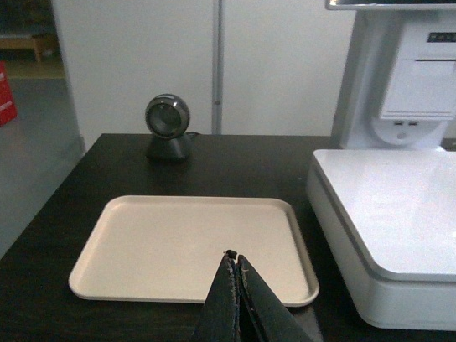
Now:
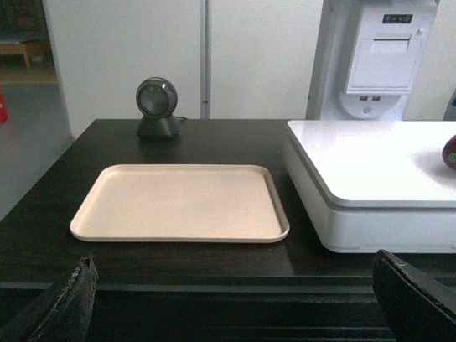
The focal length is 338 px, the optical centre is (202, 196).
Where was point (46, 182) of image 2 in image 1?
[46, 215]
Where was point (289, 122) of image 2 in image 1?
[315, 152]
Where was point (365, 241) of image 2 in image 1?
[412, 318]
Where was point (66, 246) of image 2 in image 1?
[65, 305]
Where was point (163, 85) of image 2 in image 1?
[174, 104]
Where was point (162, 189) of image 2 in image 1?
[172, 227]
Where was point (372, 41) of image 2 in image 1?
[413, 62]
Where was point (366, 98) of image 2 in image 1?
[402, 123]
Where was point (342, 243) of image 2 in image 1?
[384, 318]
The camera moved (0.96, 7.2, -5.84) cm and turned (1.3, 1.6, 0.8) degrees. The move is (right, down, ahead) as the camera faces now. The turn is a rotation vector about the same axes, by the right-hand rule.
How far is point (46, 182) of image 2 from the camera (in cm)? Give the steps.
Same point in image 1: (46, 215)
Lens distortion: small
Corrected for the turn = (46, 215) rotated by (-1.3, -1.6, -0.8) degrees = (34, 225)
Parallax in y = 225 - 182 = 43 px
Pixels from centre = 225 - 196 = 29 px
Depth = (focal length * move down - pixels from centre * move ahead) / parallax = (338 * 7.2 - 29 * (-5.84)) / 43 = (2433.6 - (-169.36)) / 43 = 2602.96 / 43 = 60.5 cm
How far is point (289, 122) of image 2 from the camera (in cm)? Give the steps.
Same point in image 1: (315, 152)
Lens distortion: small
Corrected for the turn = (315, 152) rotated by (-1.3, -1.6, -0.8) degrees = (304, 159)
Parallax in y = 159 - 122 = 37 px
Pixels from centre = 159 - 196 = -37 px
Depth = (focal length * move down - pixels from centre * move ahead) / parallax = (338 * 7.2 - (-37) * (-5.84)) / 37 = (2433.6 - 216.08) / 37 = 2217.52 / 37 = 59.9 cm
